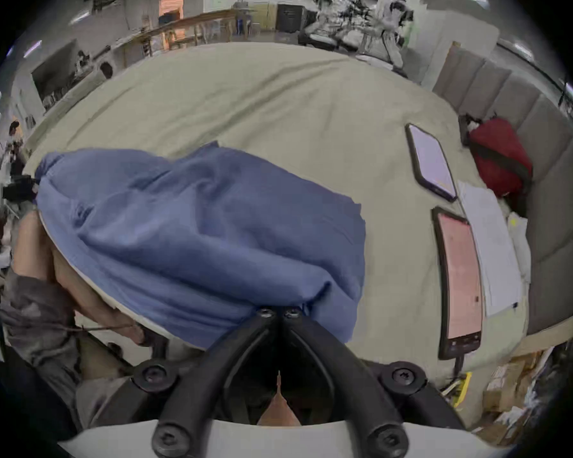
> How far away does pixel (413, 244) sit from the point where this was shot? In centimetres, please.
15 cm
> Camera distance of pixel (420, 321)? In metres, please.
0.11 m
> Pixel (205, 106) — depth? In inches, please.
8 in
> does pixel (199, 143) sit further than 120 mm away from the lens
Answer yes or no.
yes
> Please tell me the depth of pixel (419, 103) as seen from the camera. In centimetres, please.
35 cm
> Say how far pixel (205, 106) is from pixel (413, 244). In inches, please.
13 in
